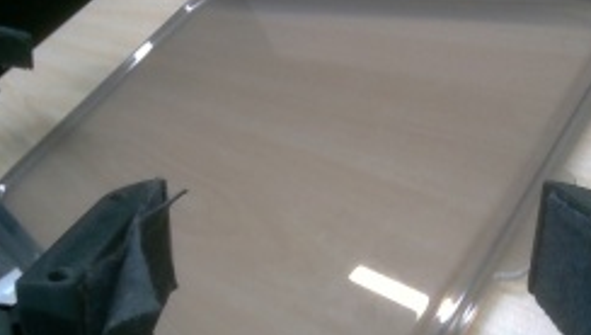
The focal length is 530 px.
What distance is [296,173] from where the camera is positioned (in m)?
0.237

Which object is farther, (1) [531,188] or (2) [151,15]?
(2) [151,15]

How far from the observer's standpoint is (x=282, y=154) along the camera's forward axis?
0.250 meters

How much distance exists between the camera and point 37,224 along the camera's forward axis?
30.9 cm

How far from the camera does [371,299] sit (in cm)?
17.9

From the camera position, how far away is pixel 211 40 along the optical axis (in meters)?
0.359

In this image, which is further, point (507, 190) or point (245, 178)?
point (245, 178)

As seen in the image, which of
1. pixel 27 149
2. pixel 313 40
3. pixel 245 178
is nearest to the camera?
pixel 245 178

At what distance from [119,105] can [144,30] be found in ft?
0.321

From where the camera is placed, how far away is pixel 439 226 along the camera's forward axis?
18.6 centimetres

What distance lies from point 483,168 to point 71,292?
162 mm

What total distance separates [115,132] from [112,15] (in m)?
0.198

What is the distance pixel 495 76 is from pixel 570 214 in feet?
0.484

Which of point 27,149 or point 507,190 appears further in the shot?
point 27,149

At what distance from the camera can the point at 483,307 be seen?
0.161 meters

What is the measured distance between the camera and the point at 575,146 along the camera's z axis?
182 millimetres

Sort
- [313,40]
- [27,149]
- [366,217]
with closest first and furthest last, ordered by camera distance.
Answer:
[366,217], [313,40], [27,149]

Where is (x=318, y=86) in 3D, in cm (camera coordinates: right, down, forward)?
(1.2, -4.2, 27.1)

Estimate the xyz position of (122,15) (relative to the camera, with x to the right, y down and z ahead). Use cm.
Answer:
(-15.5, -13.6, 47.6)

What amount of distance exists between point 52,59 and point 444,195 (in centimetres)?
42.1

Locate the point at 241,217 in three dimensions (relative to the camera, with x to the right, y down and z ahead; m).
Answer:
(-0.024, 0.022, 0.234)

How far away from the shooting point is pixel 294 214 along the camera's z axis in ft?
0.728

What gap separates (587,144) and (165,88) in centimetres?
25.1
